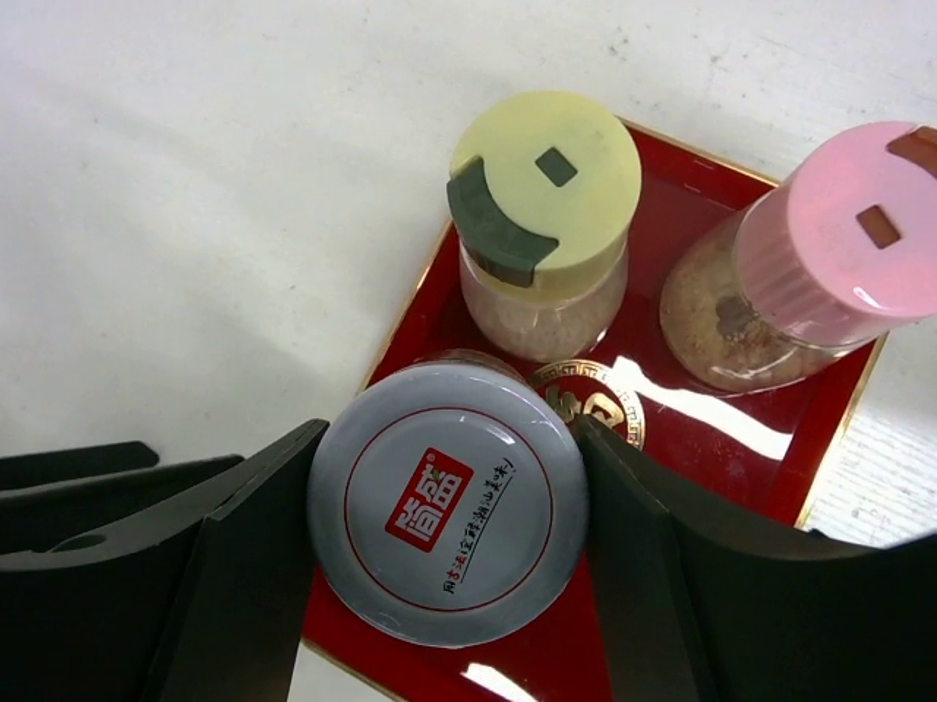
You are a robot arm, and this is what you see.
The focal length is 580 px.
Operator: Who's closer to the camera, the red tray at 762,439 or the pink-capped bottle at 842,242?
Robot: pink-capped bottle
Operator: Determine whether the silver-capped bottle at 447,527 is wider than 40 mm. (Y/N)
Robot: Y
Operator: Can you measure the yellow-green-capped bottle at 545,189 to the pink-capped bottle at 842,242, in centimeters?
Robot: 6.8
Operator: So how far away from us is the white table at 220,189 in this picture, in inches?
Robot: 10.6
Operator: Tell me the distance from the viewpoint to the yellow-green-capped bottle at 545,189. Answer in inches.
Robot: 5.4
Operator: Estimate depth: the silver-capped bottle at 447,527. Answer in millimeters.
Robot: 120
